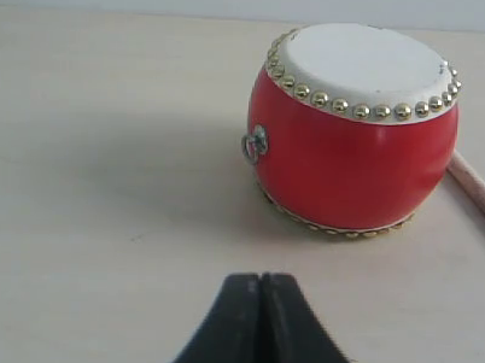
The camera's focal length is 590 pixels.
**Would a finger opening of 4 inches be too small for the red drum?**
Yes

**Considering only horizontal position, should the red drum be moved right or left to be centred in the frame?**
Left

